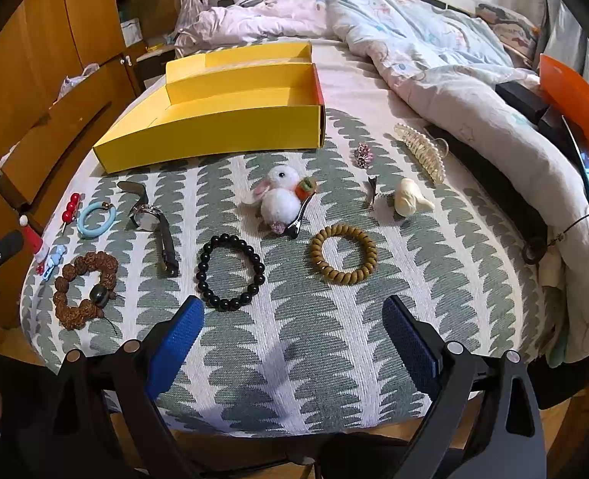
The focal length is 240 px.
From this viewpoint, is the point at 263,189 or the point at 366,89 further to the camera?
the point at 366,89

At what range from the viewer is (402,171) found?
253 mm

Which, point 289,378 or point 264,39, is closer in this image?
point 289,378

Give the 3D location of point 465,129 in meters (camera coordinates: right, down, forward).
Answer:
(0.247, -0.156, 0.248)

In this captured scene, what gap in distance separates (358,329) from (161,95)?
54.5 cm

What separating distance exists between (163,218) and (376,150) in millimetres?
259

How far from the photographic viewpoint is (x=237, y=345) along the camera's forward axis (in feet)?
0.542

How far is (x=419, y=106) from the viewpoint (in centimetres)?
32.7

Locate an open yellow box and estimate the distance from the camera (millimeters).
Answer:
[219, 102], 380 millimeters

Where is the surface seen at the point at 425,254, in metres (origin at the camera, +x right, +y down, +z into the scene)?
(0.121, 0.015, 0.195)

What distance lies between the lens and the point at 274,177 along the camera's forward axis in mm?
205

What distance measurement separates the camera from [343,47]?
25.25 inches

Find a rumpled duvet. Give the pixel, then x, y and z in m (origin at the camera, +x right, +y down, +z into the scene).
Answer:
[468,95], at (0.263, -0.214, 0.234)

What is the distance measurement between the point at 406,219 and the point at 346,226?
0.065 m

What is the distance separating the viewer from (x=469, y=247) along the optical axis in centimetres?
19.4

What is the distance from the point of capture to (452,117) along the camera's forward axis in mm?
267

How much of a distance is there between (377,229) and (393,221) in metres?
0.020

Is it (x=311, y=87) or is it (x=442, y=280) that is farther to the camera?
(x=311, y=87)

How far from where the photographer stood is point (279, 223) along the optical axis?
0.654 feet
